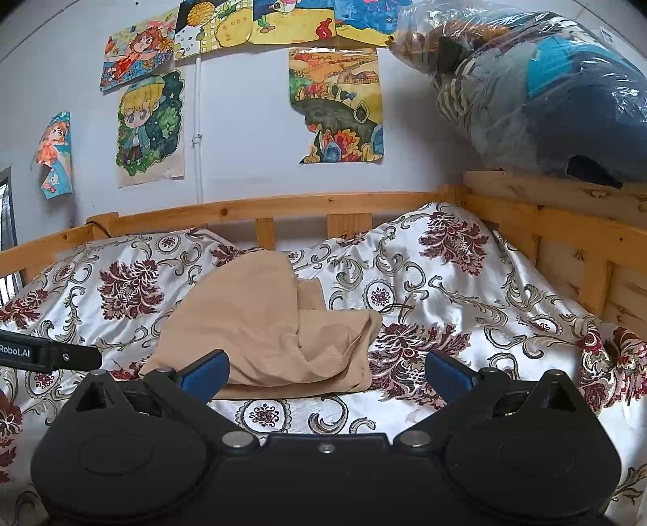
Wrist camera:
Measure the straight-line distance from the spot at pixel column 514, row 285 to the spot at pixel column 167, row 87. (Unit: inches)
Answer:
Around 44.4 in, point to point.
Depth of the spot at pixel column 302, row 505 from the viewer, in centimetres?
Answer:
Its depth is about 3.9 cm.
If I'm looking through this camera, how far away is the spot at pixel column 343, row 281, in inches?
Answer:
Roughly 24.4 in from the viewpoint.
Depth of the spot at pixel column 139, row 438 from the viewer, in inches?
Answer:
The depth is 1.9 in.
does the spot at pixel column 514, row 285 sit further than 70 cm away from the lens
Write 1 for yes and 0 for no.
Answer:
0
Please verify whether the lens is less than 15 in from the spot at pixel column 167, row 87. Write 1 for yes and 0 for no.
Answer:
0
